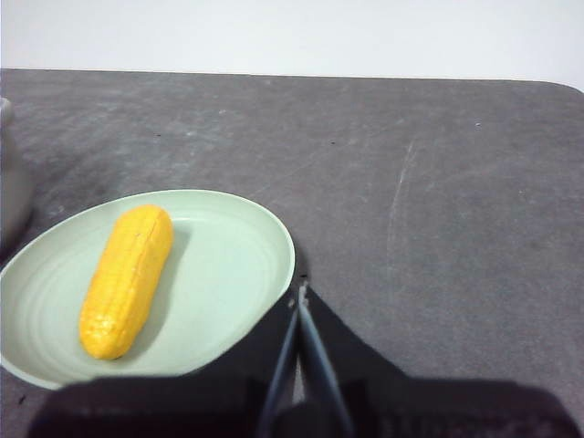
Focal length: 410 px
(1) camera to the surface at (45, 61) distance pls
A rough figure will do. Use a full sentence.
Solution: The z-distance from the camera to the surface at (45, 61) is 31 inches.
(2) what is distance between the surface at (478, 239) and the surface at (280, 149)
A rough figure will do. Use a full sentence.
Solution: The surface at (280, 149) lies at a distance from the surface at (478, 239) of about 10 inches.
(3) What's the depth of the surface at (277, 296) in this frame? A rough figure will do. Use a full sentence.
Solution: From the viewpoint of this photo, the surface at (277, 296) is 11 inches away.
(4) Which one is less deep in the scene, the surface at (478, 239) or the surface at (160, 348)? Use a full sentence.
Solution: Out of the surface at (478, 239) and the surface at (160, 348), closest to the camera is the surface at (160, 348).
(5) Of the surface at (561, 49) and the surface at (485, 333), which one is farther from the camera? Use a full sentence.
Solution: Looking at the surface at (485, 333) and the surface at (561, 49), the one further back is the surface at (561, 49).
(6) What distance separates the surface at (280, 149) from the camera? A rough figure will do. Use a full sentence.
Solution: In camera coordinates, the surface at (280, 149) has a depth of 20 inches.
